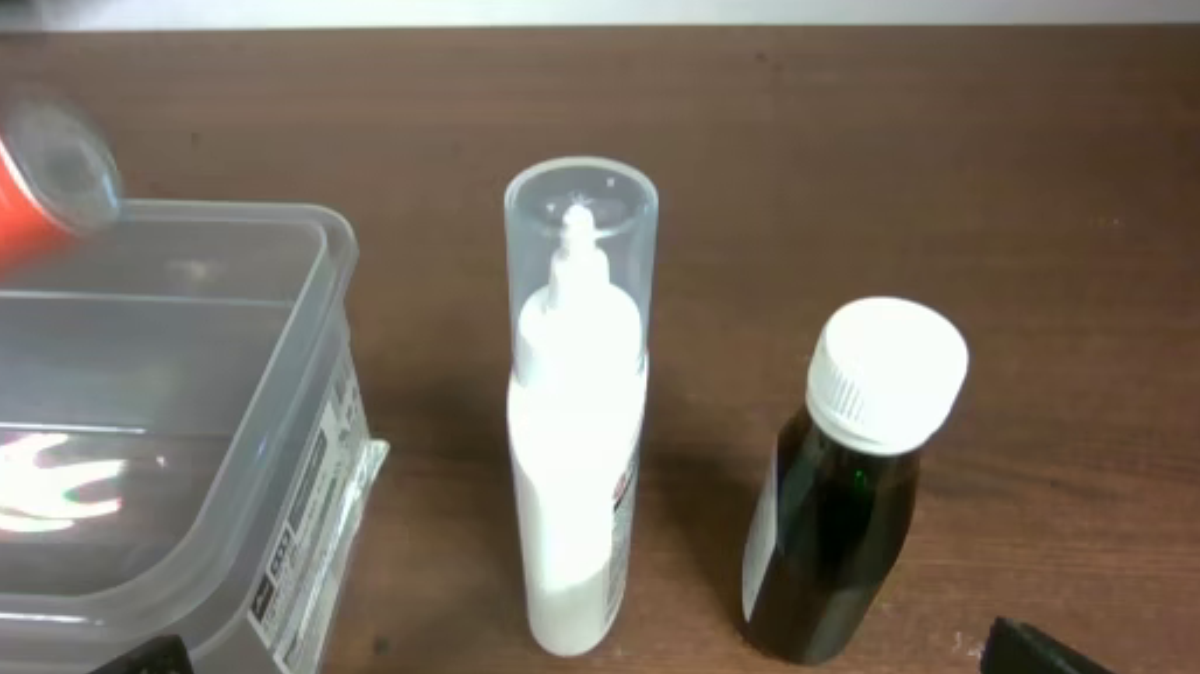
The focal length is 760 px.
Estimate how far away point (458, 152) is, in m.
0.438
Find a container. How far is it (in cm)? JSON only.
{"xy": [101, 458], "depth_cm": 28.6}
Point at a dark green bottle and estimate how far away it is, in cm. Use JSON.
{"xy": [888, 364], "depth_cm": 15.5}
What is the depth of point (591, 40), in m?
0.545
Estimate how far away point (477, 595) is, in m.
0.243
